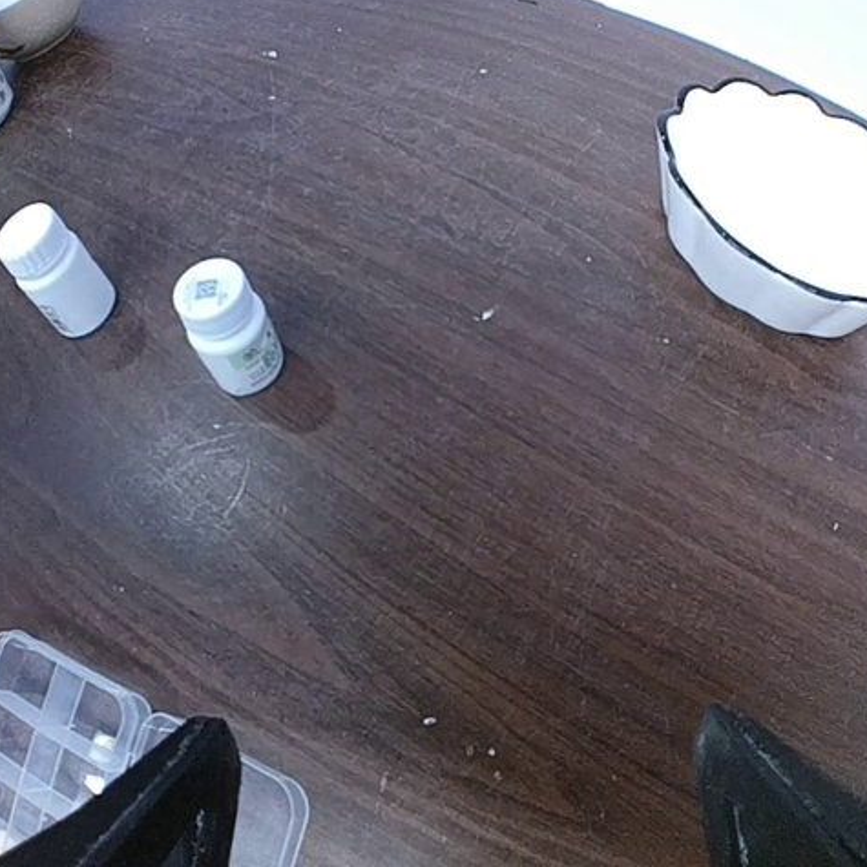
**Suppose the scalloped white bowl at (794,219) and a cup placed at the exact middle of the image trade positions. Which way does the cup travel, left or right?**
right

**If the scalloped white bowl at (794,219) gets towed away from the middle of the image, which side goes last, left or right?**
left

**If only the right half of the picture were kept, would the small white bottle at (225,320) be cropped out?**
yes

